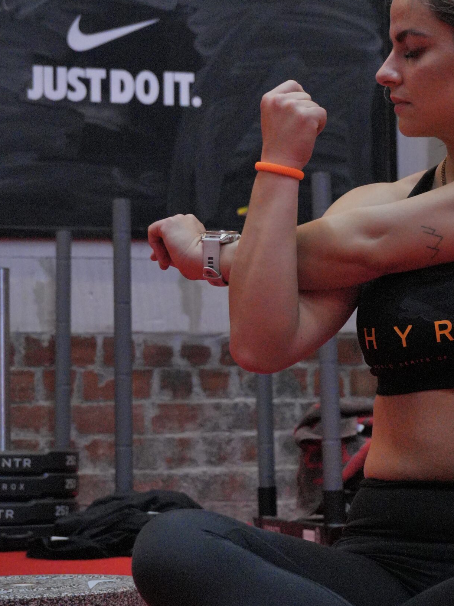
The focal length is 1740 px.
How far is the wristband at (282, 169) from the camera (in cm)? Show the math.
Opposite edges: (254, 164), (304, 175)
Actual span: about 5.8 cm
Span in the image = sqrt((304 - 254)^2 + (175 - 164)^2) = 51 px
Distance from the camera = focal length * actual span / span in the image = 1740 * 5.8 / 51 = 197.9 cm
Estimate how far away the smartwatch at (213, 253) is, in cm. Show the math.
Opposite edges: (220, 230), (220, 286)
Actual span: about 6.7 cm
Span in the image = 286 - 230 = 56 px
Distance from the camera = focal length * actual span / span in the image = 1740 * 6.7 / 56 = 208.2 cm
